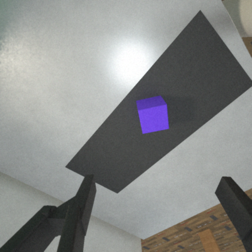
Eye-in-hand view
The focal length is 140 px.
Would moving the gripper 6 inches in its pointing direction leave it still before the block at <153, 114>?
Yes.
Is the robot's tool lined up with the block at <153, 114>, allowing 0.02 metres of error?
No.
